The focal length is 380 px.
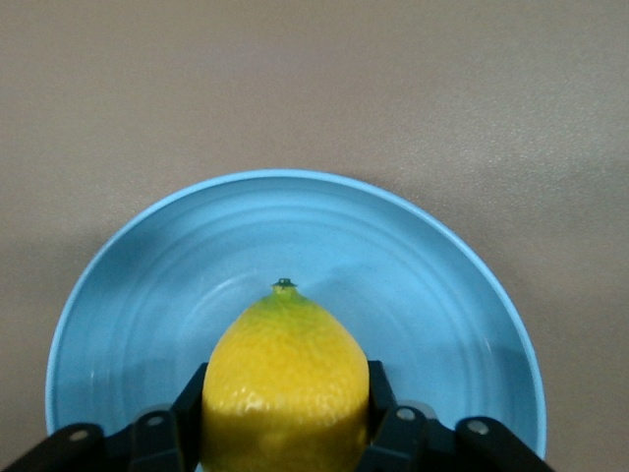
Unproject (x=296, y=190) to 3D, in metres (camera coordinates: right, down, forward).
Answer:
(-0.008, -0.019, 0.151)

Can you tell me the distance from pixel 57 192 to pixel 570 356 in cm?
24.5

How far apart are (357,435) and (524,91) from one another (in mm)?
147

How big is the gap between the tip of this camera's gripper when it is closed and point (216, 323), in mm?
41

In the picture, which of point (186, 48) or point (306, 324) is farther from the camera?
point (186, 48)

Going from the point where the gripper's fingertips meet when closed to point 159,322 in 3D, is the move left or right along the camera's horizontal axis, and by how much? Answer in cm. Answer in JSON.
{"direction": "left", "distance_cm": 5.9}

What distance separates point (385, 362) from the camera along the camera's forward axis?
0.163 meters

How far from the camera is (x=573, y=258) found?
0.159 metres

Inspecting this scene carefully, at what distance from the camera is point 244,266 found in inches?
6.55

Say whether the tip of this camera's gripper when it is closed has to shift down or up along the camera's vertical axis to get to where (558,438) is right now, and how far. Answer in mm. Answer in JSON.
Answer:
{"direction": "down", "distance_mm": 28}

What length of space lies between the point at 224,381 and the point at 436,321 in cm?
8.8

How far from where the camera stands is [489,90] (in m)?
0.157

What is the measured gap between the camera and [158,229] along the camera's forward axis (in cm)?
15.7

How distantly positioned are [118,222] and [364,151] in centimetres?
11.9

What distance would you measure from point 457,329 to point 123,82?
0.599ft

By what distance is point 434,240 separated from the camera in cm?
14.5

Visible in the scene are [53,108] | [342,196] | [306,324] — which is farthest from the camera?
[53,108]

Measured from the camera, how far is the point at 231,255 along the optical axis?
0.165 metres

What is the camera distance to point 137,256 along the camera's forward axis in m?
0.159

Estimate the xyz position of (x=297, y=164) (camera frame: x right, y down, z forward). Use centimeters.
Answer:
(-0.9, -3.2, 16.8)

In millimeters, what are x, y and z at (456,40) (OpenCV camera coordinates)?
(58, -82, 157)

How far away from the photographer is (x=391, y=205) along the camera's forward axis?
0.145 m

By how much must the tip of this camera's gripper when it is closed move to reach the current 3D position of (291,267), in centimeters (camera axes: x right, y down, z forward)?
(0.0, -4.7, 0.1)

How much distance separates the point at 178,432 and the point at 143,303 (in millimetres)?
74

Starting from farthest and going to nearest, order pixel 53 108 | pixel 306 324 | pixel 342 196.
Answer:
1. pixel 53 108
2. pixel 342 196
3. pixel 306 324

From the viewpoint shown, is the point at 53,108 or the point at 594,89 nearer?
the point at 594,89

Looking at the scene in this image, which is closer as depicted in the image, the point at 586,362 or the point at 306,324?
the point at 306,324
